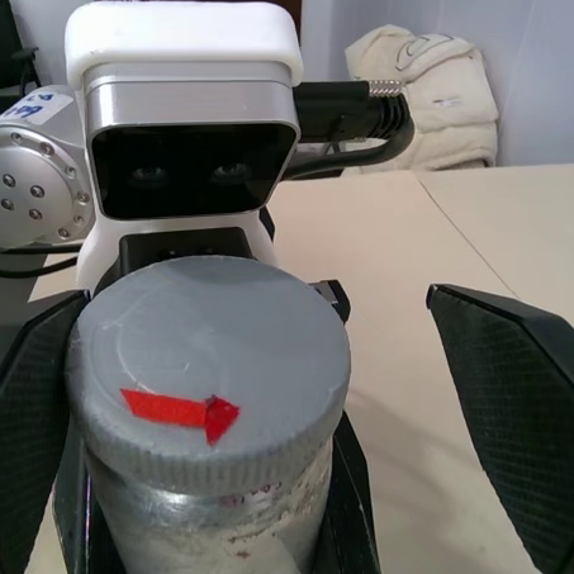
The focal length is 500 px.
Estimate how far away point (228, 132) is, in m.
0.09
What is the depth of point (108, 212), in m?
0.11
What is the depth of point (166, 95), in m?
0.09
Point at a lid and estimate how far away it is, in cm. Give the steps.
Location: (233, 330)
Opposite edges: (67, 375), (349, 375)
Apparent span = 349 - 67 = 282 px
Actual span ≈ 4.1 cm
Distance from the camera = focal length * actual span / apparent span = 500 * 4.1 / 282 = 7.3 cm
